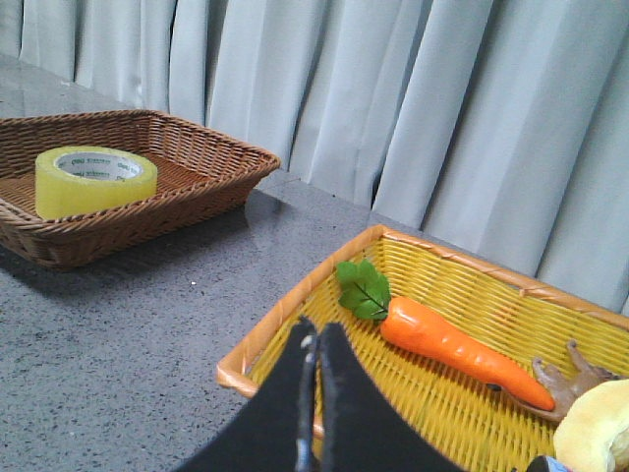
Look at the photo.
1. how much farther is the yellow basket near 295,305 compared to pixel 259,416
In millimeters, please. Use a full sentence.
The depth gap between pixel 259,416 and the farther yellow basket near 295,305 is 263 mm.
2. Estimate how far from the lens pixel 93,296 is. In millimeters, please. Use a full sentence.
The camera sees pixel 93,296 at a depth of 392 mm.
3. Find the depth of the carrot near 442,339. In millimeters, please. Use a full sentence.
The image puts the carrot near 442,339 at a depth of 383 mm.
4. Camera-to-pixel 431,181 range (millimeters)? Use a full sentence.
From where the picture was taken, pixel 431,181 is about 666 mm away.
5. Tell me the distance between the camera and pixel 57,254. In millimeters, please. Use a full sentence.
Seen from the camera, pixel 57,254 lies at a depth of 385 mm.
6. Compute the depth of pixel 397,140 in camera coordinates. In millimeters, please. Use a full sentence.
Looking through the camera, pixel 397,140 is about 658 mm away.
